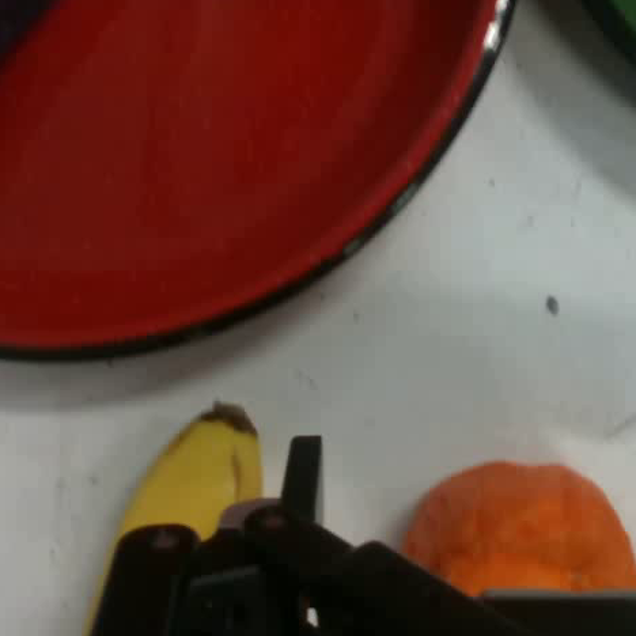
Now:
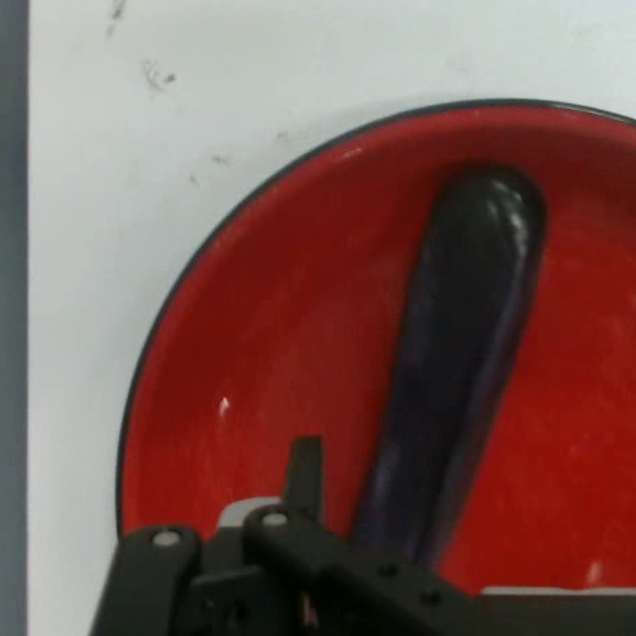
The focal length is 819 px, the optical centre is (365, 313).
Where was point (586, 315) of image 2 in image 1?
out of view
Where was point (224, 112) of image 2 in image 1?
out of view
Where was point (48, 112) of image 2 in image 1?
out of view
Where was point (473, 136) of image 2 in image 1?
out of view
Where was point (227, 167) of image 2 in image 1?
out of view
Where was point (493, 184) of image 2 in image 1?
out of view
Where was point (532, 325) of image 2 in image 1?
out of view
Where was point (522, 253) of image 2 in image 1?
out of view
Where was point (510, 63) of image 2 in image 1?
out of view
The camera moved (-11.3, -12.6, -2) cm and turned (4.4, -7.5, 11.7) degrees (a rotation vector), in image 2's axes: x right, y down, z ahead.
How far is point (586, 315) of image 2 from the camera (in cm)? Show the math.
Same point in image 1: out of view, so can't triangulate
Depth: about 28.5 cm
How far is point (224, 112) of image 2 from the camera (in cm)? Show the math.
Same point in image 1: out of view, so can't triangulate
Depth: about 32.5 cm
